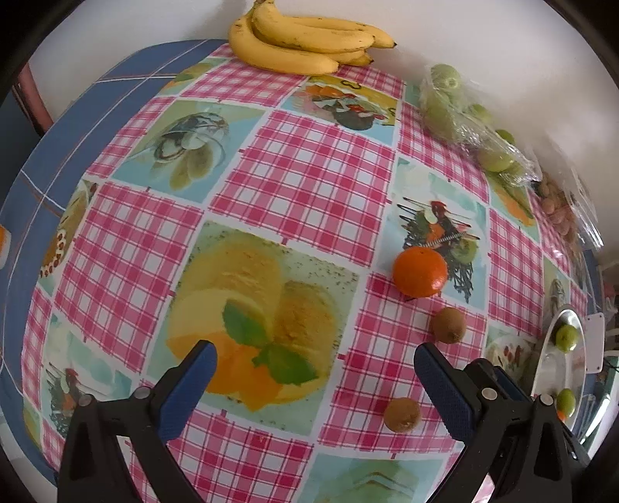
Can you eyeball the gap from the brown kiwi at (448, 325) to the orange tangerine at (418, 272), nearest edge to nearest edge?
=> 1.7 cm
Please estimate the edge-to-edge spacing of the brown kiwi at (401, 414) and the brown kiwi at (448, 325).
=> 4.6 cm
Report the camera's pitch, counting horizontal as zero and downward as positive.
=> 69°
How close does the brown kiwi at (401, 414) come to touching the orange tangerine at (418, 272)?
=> 6.4 cm
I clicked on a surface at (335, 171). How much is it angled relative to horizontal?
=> 0°
